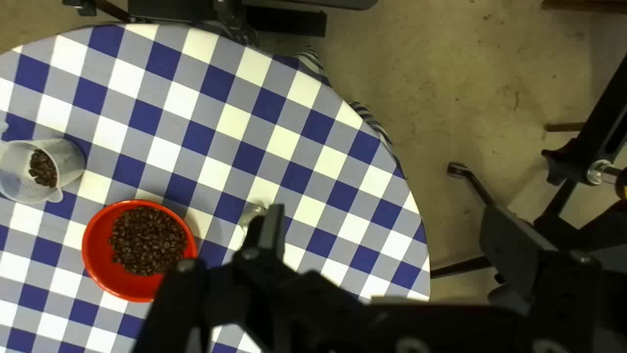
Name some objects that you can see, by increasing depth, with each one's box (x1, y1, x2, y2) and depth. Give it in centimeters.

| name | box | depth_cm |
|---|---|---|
| clear plastic measuring cup | [0, 138, 85, 204] | 48.4 |
| red bowl | [82, 200, 197, 302] | 53.7 |
| checkered tablecloth | [0, 25, 430, 353] | 53.9 |
| coffee bean | [108, 206, 187, 276] | 56.0 |

